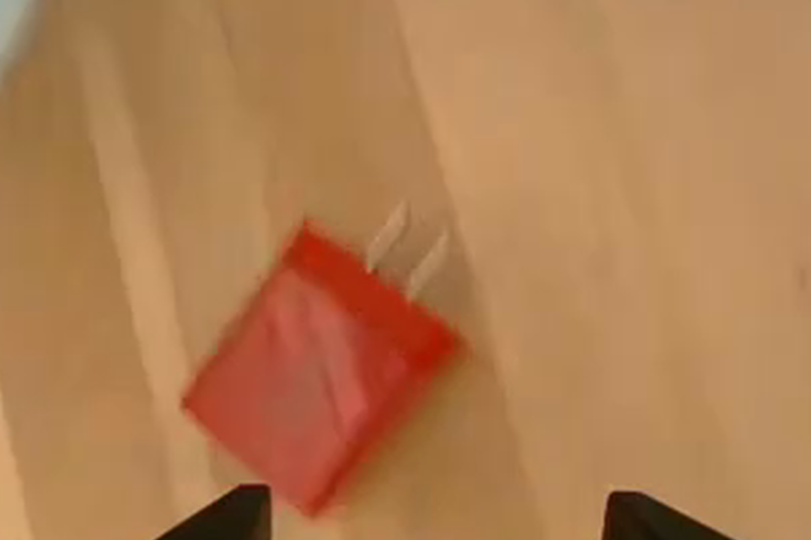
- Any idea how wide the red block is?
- around 0.045 m
